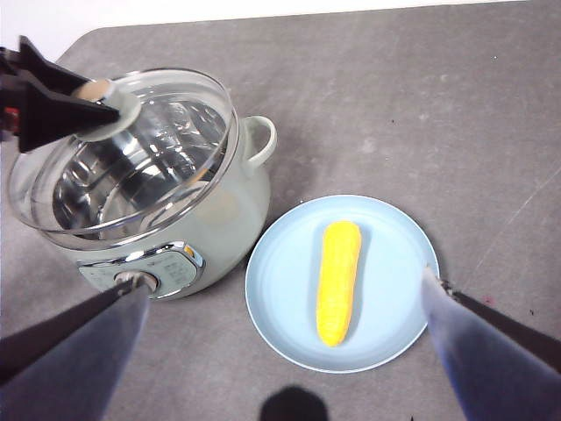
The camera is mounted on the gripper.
Input: Is the light-blue plate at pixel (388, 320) on the left or right of the gripper as seen in the photo?
Output: right
Input: The light-blue plate — how far ahead of the fingertips along the approach axis in mm?
Output: 210
Input: The lid is on the left or the right of the end effector?
Output: left
Input: Would you say the yellow corn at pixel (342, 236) is left or right of the gripper?
Output: right
Input: How much does the wrist need to advance for the fingertips to be even with the lid in mm?
Output: 359
